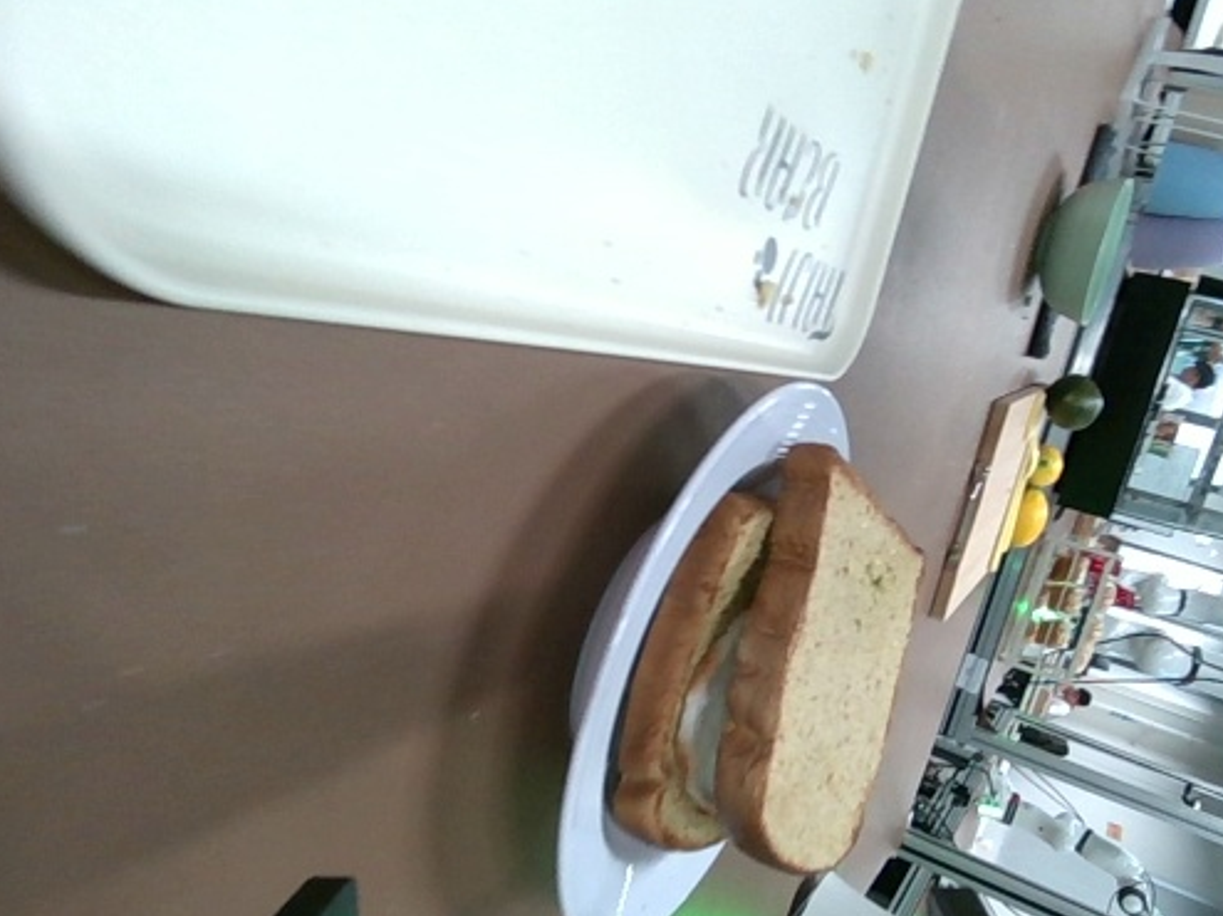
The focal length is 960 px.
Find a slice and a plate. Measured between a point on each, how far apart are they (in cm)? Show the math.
Slice: at (823, 649), depth: about 34.4 cm
Plate: at (625, 885), depth: about 35.0 cm
Difference across the image: about 11.2 cm
Depth difference = 35.0 - 34.4 = 0.6 cm
Total distance = sqrt(difference across the image^2 + depth difference^2) = sqrt(11.2^2 + 0.6^2) = 11.2 cm
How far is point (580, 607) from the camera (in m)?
0.31
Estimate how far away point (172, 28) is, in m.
0.14
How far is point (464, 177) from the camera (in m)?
0.20
